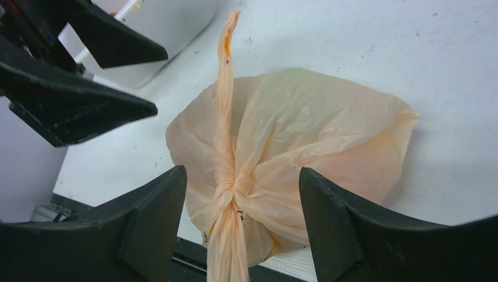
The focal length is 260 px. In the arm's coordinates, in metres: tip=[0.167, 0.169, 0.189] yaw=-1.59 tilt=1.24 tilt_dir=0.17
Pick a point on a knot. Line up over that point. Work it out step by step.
Knot: pixel (237, 187)
Going straight down, the gripper lands at: (292, 189)
Error right in the picture ≈ -0.053 m
Error up in the picture ≈ 0.005 m
Picture right, in the arm's axes = (cos(yaw), sin(yaw)) = (cos(-1.59), sin(-1.59)) = (-0.019, -1.000)
Picture up, in the arm's axes = (-sin(yaw), cos(yaw)) = (1.000, -0.019)
Move = error right × picture right + error up × picture up = -0.053 × (-0.019, -1.000) + 0.005 × (1.000, -0.019) = (0.006, 0.053) m
Goal = tip + move = (0.167, 0.169) + (0.006, 0.053) = (0.173, 0.222) m
Length of the move = √(0.006² + 0.053²) = 0.053 m
Already lined up (within 0.02 m)? 0.053 ≥ 0.02, so no
